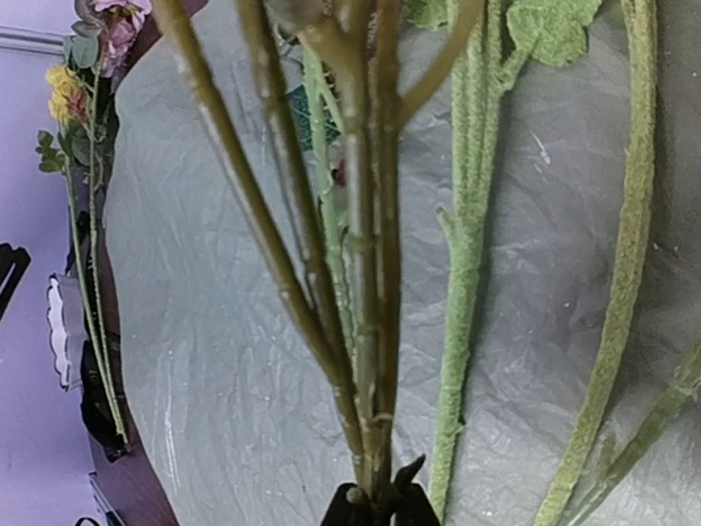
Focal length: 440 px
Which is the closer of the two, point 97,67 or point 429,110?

point 429,110

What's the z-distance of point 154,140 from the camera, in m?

0.234

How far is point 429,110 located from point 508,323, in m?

0.074

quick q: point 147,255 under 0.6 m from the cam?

yep

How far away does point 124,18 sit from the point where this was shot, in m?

0.342

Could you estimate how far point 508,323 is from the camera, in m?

0.123

